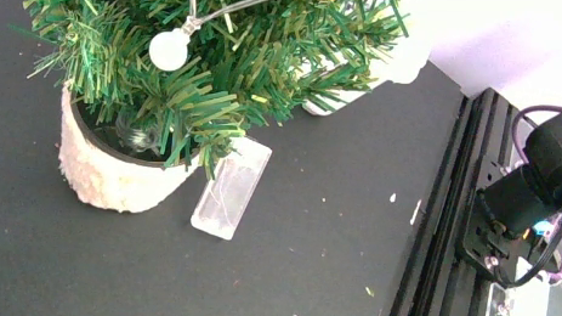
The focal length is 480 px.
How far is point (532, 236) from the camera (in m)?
0.558
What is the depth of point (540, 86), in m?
0.737
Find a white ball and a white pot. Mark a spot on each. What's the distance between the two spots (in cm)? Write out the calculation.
White ball: at (169, 44), depth ≈ 18.9 cm
White pot: at (109, 180), depth ≈ 30.4 cm
Gap in the image plane ≈ 6.8 cm
Depth gap = 30.4 - 18.9 = 11.5 cm
Distance = sqrt(gap in the image plane^2 + depth gap^2) = sqrt(6.8^2 + 11.5^2) = 13.4 cm
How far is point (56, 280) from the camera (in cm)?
30.2
